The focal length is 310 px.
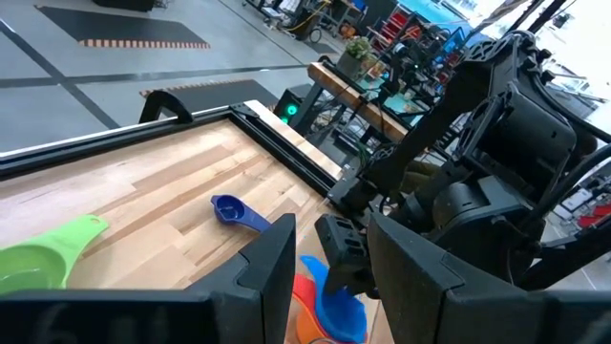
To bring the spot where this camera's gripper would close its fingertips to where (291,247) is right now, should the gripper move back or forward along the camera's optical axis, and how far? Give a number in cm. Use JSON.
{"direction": "back", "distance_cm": 2.3}

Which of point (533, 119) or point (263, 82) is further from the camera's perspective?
point (263, 82)

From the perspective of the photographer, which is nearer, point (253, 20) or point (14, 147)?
point (14, 147)

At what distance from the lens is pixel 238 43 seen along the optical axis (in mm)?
4027

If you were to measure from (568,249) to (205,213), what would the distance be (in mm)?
647

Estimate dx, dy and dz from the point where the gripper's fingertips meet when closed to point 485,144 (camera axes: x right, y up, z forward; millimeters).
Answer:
(140, 44, 150)

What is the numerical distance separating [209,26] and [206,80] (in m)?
1.598

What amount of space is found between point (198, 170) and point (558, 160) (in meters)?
0.512

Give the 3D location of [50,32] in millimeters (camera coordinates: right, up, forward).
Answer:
(-1771, 974, 2106)

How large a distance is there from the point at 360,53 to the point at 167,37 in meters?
2.180

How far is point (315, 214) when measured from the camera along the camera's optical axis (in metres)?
0.660

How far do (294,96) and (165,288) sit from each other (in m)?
2.030

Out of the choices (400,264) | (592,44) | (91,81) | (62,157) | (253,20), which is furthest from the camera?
(253,20)

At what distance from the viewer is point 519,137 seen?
247mm

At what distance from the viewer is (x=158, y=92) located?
60.6 cm

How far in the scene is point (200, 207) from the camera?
19.80 inches

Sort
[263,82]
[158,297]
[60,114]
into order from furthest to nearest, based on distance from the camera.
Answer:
[263,82] > [60,114] > [158,297]

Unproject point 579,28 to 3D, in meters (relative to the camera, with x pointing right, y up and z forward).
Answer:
(3.523, 1.890, 3.959)

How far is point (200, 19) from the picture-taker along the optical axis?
3.930 meters

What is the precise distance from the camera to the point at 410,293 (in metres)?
0.073

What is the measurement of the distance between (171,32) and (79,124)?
197.7 cm

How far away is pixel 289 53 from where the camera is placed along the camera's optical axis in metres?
5.021

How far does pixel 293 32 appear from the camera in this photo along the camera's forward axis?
5.563 meters

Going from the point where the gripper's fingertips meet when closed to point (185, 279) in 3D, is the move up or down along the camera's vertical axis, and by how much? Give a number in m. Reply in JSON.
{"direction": "down", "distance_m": 0.117}

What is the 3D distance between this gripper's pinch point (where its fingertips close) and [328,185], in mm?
641

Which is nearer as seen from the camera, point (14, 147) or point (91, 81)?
point (14, 147)

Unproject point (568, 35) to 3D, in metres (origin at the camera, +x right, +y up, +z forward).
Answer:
(3.470, 1.842, 4.066)
